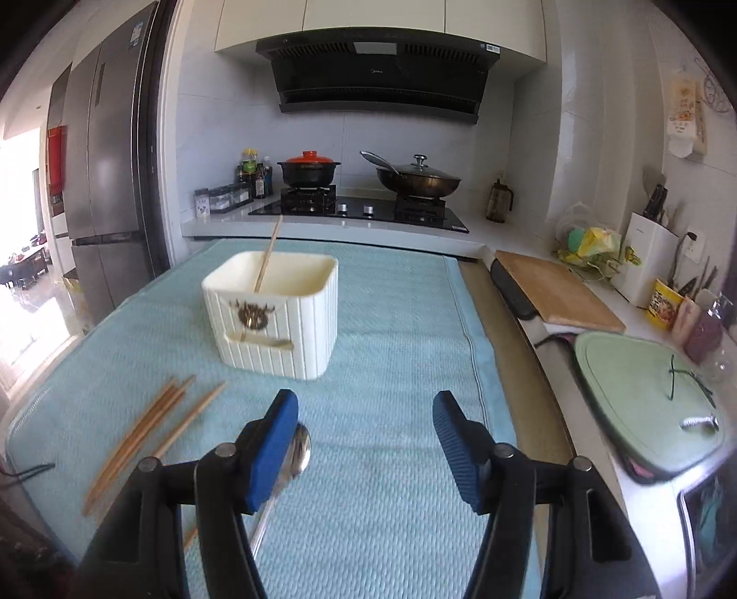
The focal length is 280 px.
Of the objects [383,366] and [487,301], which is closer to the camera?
[383,366]

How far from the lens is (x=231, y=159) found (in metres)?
1.040

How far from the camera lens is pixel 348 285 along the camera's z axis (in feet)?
1.964

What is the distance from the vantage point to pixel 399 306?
1.775 feet

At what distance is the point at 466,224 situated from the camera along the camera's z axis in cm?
95.4

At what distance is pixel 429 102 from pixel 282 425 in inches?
51.27

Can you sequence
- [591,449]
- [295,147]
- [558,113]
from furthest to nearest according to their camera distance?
1. [295,147]
2. [558,113]
3. [591,449]

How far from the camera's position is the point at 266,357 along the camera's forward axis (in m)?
0.345

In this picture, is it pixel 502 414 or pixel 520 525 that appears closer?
pixel 520 525

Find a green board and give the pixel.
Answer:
[645, 396]

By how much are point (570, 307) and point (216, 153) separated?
4.284 feet

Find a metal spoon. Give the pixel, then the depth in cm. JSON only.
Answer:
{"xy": [295, 456], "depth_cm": 24.9}

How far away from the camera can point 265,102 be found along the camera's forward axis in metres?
1.042

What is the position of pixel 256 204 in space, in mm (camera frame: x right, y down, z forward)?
(-461, -491, 1085)

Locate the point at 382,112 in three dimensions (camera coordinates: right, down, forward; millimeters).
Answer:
(85, -945, 1044)

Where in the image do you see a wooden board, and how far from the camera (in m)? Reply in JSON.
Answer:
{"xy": [558, 290], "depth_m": 0.474}

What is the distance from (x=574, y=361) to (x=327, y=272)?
0.370 meters

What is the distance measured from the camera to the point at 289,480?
241mm

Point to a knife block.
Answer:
(645, 257)

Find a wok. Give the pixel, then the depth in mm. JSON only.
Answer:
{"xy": [416, 180], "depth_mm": 850}

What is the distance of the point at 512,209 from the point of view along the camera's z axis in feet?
3.351

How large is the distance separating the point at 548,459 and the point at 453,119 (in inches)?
49.45

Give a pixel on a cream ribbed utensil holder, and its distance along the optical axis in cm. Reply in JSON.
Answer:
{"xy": [275, 314], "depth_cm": 30.7}
